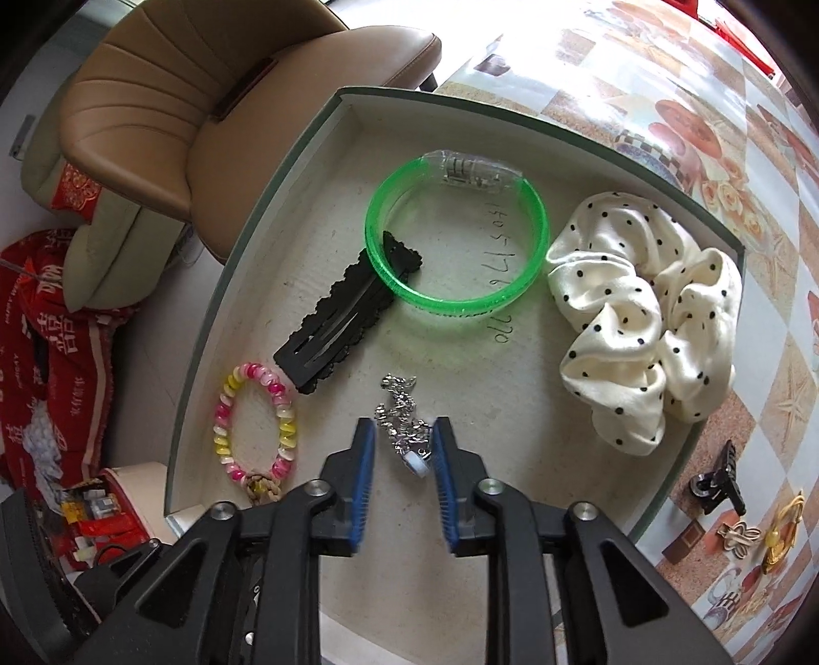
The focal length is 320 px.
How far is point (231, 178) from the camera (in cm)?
36.7
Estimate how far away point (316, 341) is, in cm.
13.9
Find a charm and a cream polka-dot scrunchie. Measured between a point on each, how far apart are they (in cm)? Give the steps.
Charm: pixel (408, 433), depth ~ 12.9 cm
Cream polka-dot scrunchie: pixel (652, 303), depth ~ 7.3 cm
Offset across the image ~ 8.9 cm
Depth offset = 12.9 - 7.3 = 5.6 cm
Total distance = sqrt(offset across the image**2 + depth offset**2) = sqrt(8.9**2 + 5.6**2) = 10.5 cm
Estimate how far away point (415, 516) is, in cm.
13.1
